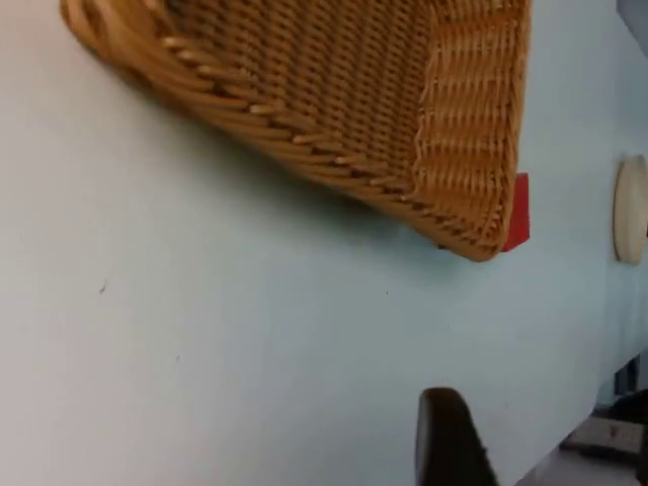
3D dist the spot at 575,321 to the spot at 279,467:
52cm
3D dist the spot at 273,252 to the spot at 545,237:
41cm
3D dist the spot at 207,403 to the spot at 189,156:
11cm
viewer distance to the spot at 273,252:
31cm
measured depth of the spot at 207,403:
27cm
